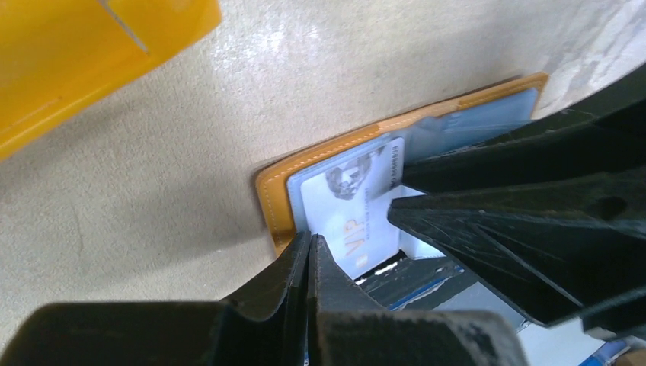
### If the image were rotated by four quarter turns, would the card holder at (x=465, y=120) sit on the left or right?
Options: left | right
right

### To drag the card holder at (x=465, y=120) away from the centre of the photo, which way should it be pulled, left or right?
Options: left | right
right

